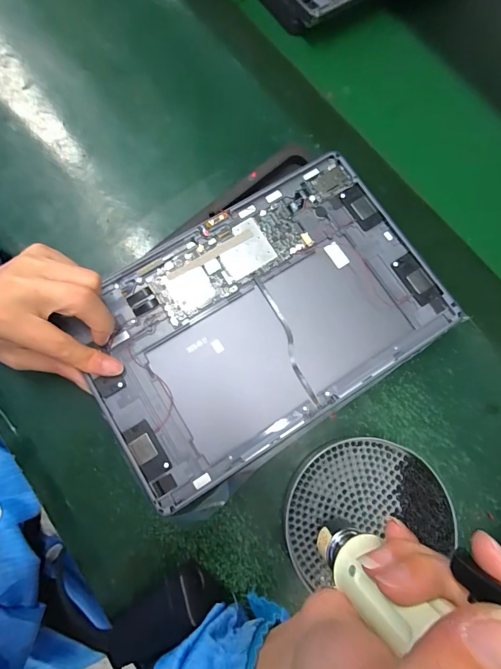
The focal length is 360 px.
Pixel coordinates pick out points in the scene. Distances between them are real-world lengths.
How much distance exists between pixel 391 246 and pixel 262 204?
10.7 cm

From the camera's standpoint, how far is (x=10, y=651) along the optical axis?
0.954 ft

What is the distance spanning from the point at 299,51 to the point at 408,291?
27.3 cm

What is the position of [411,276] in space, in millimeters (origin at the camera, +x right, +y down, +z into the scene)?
(123, -44, 271)

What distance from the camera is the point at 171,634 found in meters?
0.195

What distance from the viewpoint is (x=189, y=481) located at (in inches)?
9.45

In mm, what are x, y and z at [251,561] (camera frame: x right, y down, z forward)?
(1, 160, 252)

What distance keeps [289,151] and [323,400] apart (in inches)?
8.32

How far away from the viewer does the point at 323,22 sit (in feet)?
1.147

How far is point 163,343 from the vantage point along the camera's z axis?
26.1cm

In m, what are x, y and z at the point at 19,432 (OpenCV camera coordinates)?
(-0.178, 0.075, 0.275)

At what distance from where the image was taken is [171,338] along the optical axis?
261 mm

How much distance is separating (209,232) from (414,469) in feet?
0.761

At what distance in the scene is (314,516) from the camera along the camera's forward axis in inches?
9.93

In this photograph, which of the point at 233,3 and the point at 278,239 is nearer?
the point at 278,239

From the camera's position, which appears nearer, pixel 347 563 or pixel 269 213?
pixel 347 563

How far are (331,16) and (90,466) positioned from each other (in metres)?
0.463

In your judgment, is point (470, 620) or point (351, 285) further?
point (351, 285)

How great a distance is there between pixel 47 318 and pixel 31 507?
0.685 feet

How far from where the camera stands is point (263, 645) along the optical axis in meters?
0.179

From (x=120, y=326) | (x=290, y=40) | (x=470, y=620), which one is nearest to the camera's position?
(x=470, y=620)

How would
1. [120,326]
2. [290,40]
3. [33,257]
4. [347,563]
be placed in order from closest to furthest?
1. [347,563]
2. [33,257]
3. [120,326]
4. [290,40]

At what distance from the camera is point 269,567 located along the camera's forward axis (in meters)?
0.253
